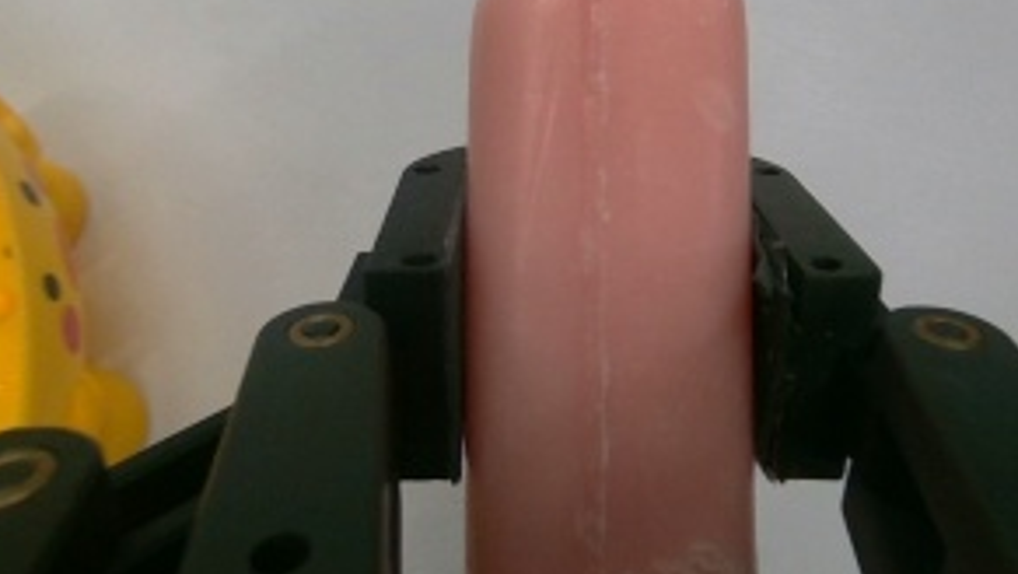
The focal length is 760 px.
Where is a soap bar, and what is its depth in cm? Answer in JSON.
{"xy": [564, 439], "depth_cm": 7.7}
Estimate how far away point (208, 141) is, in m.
0.211
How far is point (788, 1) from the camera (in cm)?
22.9
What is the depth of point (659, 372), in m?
0.077
